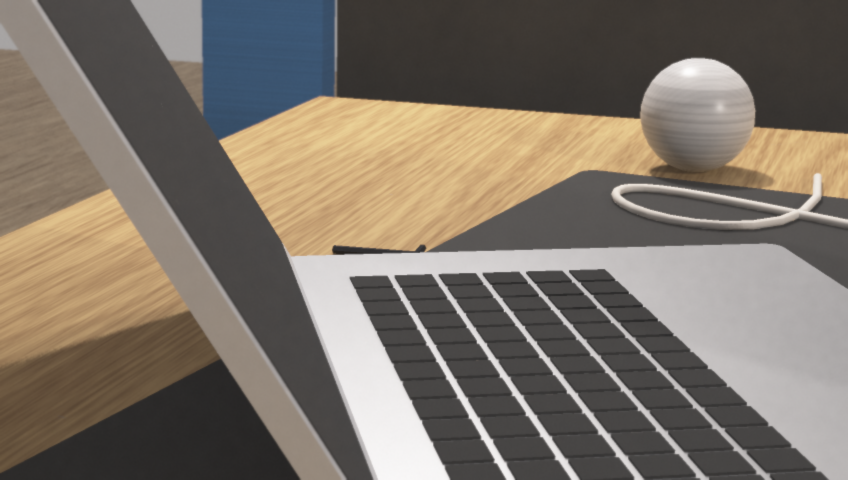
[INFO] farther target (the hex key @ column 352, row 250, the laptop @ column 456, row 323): The hex key.
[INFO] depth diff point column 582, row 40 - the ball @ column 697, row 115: 0.276 meters.
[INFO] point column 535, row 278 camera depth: 0.694 meters.
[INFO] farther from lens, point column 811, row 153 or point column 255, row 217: Point column 811, row 153.
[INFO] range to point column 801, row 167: 0.995 meters.
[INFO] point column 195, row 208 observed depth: 0.420 meters.
